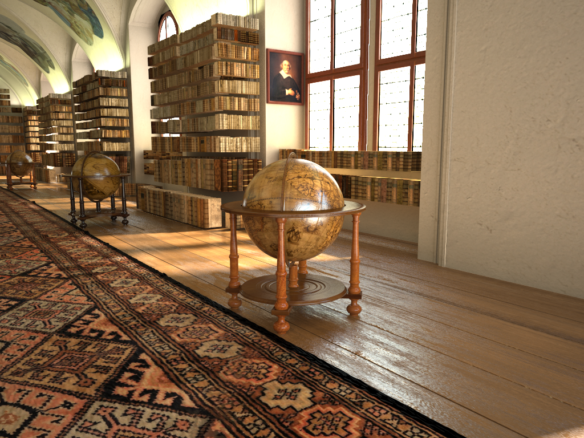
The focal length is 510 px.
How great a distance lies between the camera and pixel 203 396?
118 inches

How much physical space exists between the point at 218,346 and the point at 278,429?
1215 mm

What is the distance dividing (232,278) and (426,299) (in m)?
1.93

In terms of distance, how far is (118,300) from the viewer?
16.0 ft

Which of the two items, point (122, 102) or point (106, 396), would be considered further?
point (122, 102)

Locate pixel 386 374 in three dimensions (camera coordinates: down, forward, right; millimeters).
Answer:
(960, 3328, 625)

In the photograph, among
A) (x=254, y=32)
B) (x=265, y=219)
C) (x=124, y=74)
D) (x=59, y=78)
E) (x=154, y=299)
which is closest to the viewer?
(x=265, y=219)

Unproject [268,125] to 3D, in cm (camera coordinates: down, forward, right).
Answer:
(-198, 969, -45)

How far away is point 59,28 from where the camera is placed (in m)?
20.8

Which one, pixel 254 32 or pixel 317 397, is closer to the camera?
pixel 317 397

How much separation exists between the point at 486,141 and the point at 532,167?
64 cm

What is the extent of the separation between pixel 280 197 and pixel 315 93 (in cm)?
618

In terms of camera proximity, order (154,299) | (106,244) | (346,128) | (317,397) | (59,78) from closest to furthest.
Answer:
(317,397)
(154,299)
(106,244)
(346,128)
(59,78)

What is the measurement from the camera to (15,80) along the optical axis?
29.3 m

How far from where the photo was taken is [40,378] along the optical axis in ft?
10.6

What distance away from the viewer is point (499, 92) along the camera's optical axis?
555 cm

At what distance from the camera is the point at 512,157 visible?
5.50m

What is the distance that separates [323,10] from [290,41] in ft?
2.75

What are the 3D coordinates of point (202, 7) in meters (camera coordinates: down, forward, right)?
(-4.79, 10.94, -1.93)

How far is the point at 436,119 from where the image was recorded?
6.39 m

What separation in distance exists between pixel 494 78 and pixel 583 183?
1510mm

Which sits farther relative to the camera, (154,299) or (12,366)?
(154,299)

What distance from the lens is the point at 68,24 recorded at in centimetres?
1756
